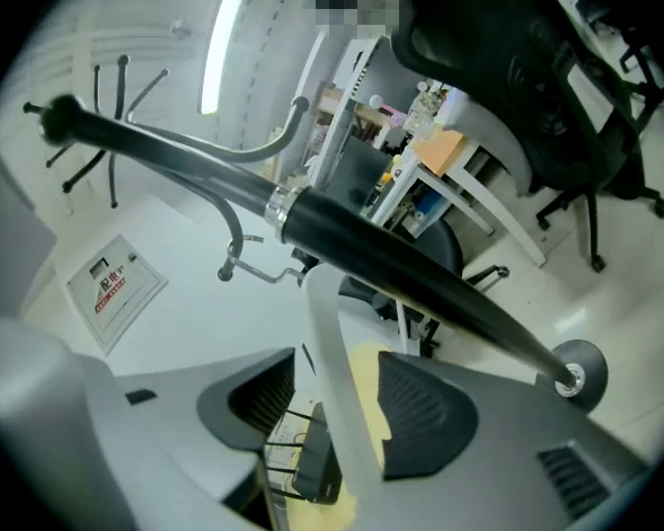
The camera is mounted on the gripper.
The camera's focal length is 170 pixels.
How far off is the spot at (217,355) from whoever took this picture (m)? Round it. 0.61 m
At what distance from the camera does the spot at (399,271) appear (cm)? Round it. 12 cm
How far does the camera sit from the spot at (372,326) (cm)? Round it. 102 cm
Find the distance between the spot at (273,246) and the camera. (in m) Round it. 1.20 m
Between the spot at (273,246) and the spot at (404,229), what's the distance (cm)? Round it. 93 cm
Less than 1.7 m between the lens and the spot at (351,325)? Yes
